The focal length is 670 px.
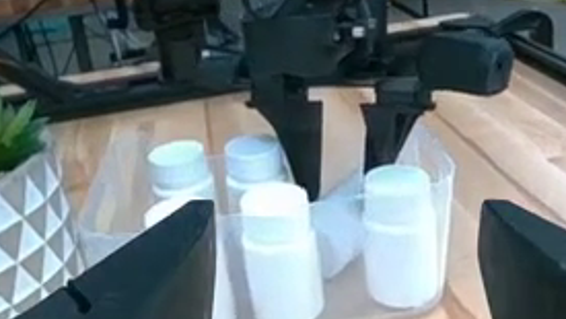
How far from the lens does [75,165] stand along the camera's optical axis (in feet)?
2.078

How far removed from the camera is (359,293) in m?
0.364

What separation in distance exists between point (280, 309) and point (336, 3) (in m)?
0.161

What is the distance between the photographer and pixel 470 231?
0.440 meters

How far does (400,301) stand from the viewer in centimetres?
35.8

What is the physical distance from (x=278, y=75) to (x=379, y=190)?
9.1 centimetres

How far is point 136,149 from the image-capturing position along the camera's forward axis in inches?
25.75

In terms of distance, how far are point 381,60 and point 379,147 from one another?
5.0 centimetres

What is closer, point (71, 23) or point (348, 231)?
point (348, 231)

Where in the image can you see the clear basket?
[260,278]

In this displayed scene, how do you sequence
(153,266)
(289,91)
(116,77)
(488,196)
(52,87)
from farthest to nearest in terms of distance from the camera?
(116,77)
(52,87)
(488,196)
(289,91)
(153,266)

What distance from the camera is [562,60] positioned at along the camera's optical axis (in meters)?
0.695

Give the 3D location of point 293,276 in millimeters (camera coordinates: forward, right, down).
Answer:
(333, 5, 57)

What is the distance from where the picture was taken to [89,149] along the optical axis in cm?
66.6

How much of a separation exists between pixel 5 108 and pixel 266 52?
5.49 inches

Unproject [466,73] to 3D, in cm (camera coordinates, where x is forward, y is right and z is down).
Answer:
(34.2, 9.5, -4.5)

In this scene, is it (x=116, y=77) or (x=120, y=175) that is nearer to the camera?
(x=120, y=175)

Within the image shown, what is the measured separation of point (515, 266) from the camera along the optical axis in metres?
0.091
